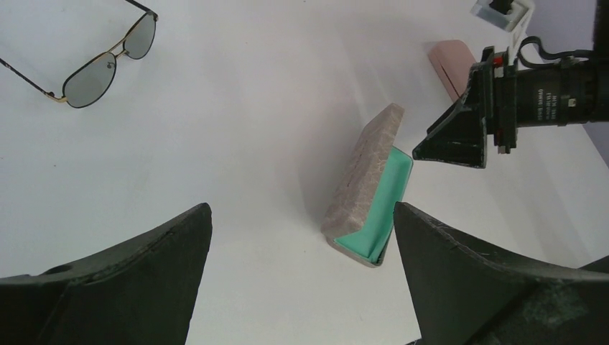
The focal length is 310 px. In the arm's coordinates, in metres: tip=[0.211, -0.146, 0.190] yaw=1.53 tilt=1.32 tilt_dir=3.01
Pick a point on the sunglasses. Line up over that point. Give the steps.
Sunglasses: pixel (90, 77)
Spot straight below the gripper: (245, 264)
Gap right in the picture ≈ -0.165 m
Gap up in the picture ≈ 0.159 m
Picture right, in the arm's axes = (cos(yaw), sin(yaw)) = (cos(1.53), sin(1.53)) = (0.041, 0.999)
Picture up, in the arm's axes = (-sin(yaw), cos(yaw)) = (-0.999, 0.041)
Move = gap right × picture right + gap up × picture up = -0.165 × (0.041, 0.999) + 0.159 × (-0.999, 0.041) = (-0.166, -0.158) m
Target = tip + move = (0.211, -0.146) + (-0.166, -0.158) = (0.045, -0.304) m
Length of the move = √((-0.166)² + (-0.158)²) = 0.229 m
Lined up to begin with (within 0.02 m)? 0.229 ≥ 0.02, so no
